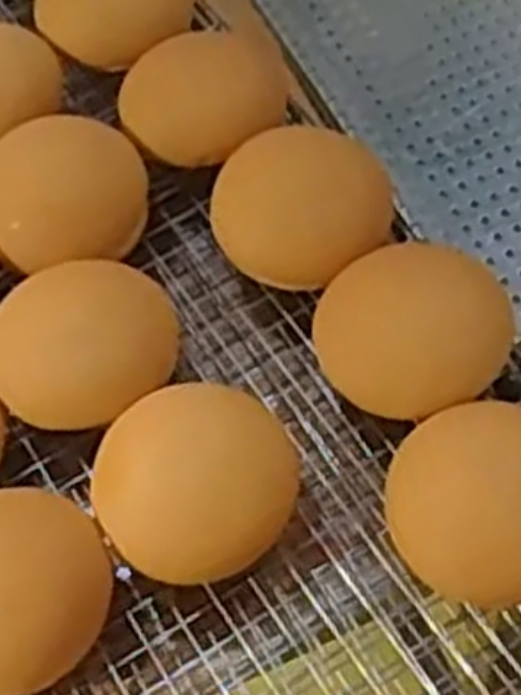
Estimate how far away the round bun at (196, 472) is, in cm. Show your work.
Opposite edges: (90, 484), (299, 484)
True size ≈ 10.2 cm
Size in the image = 299 − 90 = 209 px
Focal length ≈ 1170 px
Depth = focal length × true size ÷ size in the image = 1170 × 10.2 ÷ 209 = 57.1 cm
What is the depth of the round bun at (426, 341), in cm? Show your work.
Opposite edges: (312, 331), (516, 331)
True size ≈ 10.6 cm
Size in the image = 516 − 312 = 204 px
Depth = focal length × true size ÷ size in the image = 1170 × 10.6 ÷ 204 = 60.8 cm
